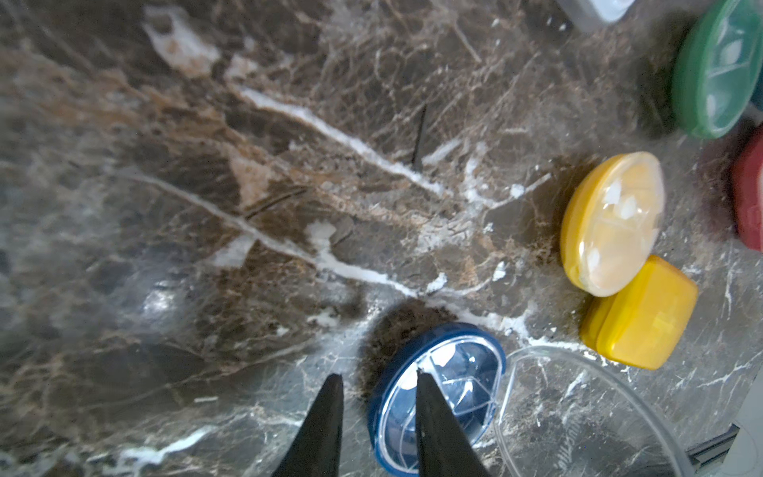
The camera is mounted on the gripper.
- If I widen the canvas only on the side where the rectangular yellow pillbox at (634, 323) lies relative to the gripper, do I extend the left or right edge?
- right
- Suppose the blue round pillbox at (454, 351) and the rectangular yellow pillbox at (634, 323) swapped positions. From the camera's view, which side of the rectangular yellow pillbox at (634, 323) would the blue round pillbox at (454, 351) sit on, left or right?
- right
